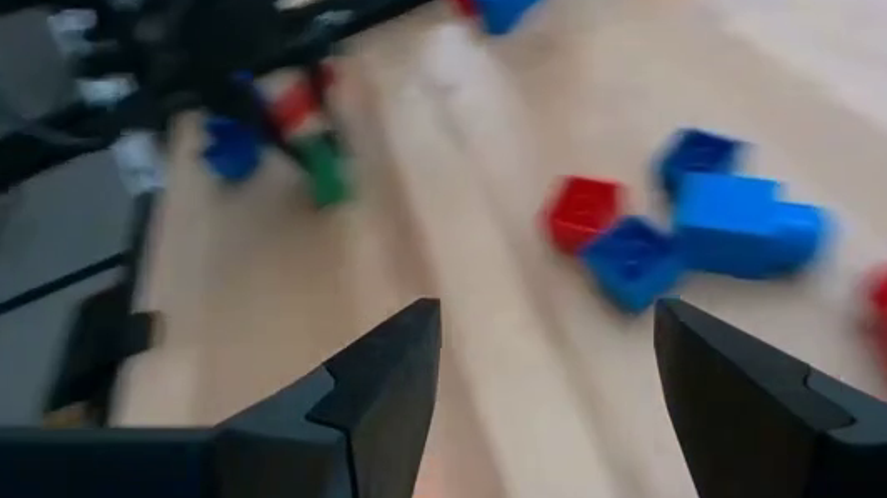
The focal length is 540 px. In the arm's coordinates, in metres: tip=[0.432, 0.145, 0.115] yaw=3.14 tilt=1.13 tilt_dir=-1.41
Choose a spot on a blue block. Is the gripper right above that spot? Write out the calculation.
Blue block: at (632, 257)
Going straight down, the gripper lands at: (642, 491)
Error right in the picture ≈ 0.015 m
Error up in the picture ≈ 0.089 m
Picture right, in the arm's axes = (cos(yaw), sin(yaw)) = (cos(3.14), sin(3.14)) = (-1.000, 0.002)
Picture up, in the arm's axes = (-sin(yaw), cos(yaw)) = (-0.002, -1.000)
Move = error right * picture right + error up * picture up = 0.015 * (-1.000, 0.002) + 0.089 * (-0.002, -1.000) = (-0.015, -0.089) m
Target = tip + move = (0.432, 0.145) + (-0.015, -0.089) = (0.417, 0.056) m
Length of the move = sqrt((-0.015)^2 + (-0.089)^2) = 0.090 m
Lined up (within 0.02 m)? 0.090 >= 0.02, so no
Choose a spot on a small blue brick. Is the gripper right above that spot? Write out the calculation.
Small blue brick: at (702, 152)
Going straight down, the gripper lands at: (642, 491)
Error right in the picture ≈ 0.059 m
Error up in the picture ≈ 0.145 m
Picture right, in the arm's axes = (cos(yaw), sin(yaw)) = (cos(3.14), sin(3.14)) = (-1.000, 0.002)
Picture up, in the arm's axes = (-sin(yaw), cos(yaw)) = (-0.002, -1.000)
Move = error right * picture right + error up * picture up = 0.059 * (-1.000, 0.002) + 0.145 * (-0.002, -1.000) = (-0.059, -0.145) m
Target = tip + move = (0.432, 0.145) + (-0.059, -0.145) = (0.373, 0.000) m
Length of the move = sqrt((-0.059)^2 + (-0.145)^2) = 0.157 m
Lined up (within 0.02 m)? 0.157 >= 0.02, so no
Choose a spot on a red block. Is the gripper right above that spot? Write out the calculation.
Red block: at (584, 210)
Going straight down, the gripper lands at: (642, 491)
Error right in the picture ≈ -0.002 m
Error up in the picture ≈ 0.121 m
Picture right, in the arm's axes = (cos(yaw), sin(yaw)) = (cos(3.14), sin(3.14)) = (-1.000, 0.002)
Picture up, in the arm's axes = (-sin(yaw), cos(yaw)) = (-0.002, -1.000)
Move = error right * picture right + error up * picture up = -0.002 * (-1.000, 0.002) + 0.121 * (-0.002, -1.000) = (0.002, -0.121) m
Target = tip + move = (0.432, 0.145) + (0.002, -0.121) = (0.434, 0.024) m
Length of the move = sqrt(0.002^2 + (-0.121)^2) = 0.121 m
Lined up (within 0.02 m)? 0.121 >= 0.02, so no
